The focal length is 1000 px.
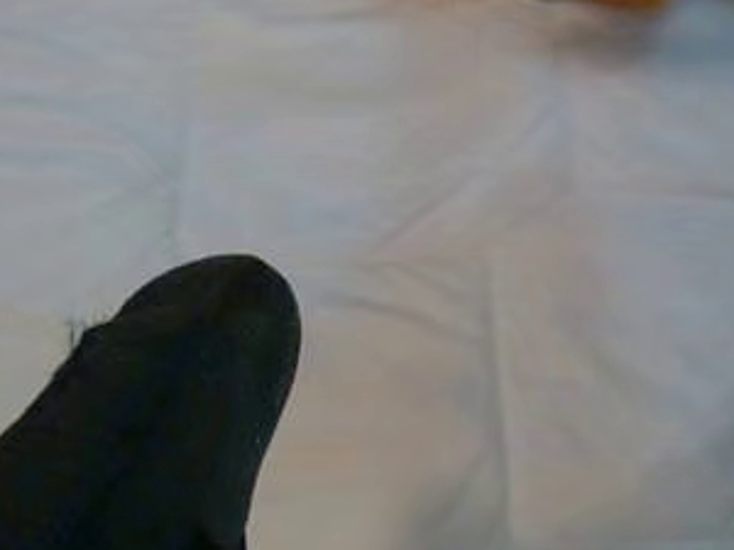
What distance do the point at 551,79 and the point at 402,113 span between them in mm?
48

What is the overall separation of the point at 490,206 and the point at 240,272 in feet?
0.682

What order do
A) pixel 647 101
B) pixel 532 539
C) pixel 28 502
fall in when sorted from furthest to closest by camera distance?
pixel 647 101 > pixel 532 539 > pixel 28 502

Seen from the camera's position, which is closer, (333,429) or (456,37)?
(333,429)

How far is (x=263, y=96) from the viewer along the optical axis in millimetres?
322

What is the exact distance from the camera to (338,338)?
285 mm

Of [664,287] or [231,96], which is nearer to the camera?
[664,287]

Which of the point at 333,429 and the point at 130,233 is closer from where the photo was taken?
the point at 333,429

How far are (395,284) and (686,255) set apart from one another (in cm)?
8.6

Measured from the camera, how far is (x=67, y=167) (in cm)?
32.0

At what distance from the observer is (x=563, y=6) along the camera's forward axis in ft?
1.049

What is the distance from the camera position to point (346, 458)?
270 mm

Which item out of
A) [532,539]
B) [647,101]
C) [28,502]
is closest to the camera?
[28,502]

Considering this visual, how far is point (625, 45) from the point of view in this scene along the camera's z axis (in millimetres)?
312

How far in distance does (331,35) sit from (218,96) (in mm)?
41

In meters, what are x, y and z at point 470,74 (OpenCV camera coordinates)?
(0.033, -0.063, 0.315)

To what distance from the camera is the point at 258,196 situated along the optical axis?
1.009 ft

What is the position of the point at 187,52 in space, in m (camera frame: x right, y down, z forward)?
(-0.057, -0.071, 0.333)

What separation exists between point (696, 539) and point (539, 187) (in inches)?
4.32

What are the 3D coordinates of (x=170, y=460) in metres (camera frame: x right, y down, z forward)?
(-0.013, 0.013, 0.074)

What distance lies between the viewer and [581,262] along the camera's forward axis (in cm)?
28.7

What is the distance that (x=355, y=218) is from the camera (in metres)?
0.300

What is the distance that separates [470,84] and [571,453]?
4.71 inches
